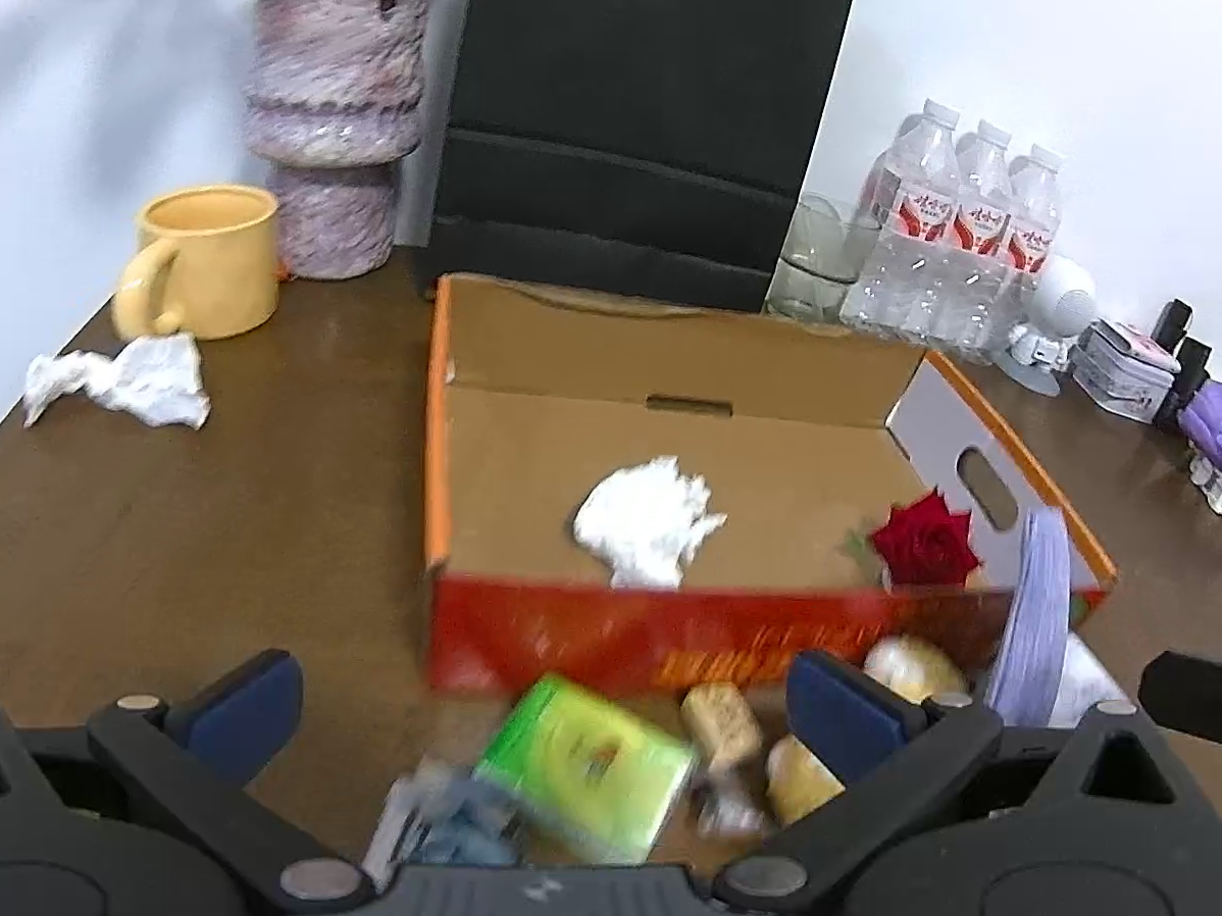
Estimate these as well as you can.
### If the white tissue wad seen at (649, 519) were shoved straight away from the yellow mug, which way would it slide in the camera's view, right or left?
right

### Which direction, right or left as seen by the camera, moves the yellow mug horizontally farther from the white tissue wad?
left

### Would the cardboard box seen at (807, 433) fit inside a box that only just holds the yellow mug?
no

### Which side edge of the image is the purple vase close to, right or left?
left

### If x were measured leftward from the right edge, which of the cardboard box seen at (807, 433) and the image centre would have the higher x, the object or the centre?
the centre

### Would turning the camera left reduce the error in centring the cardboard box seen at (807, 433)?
no

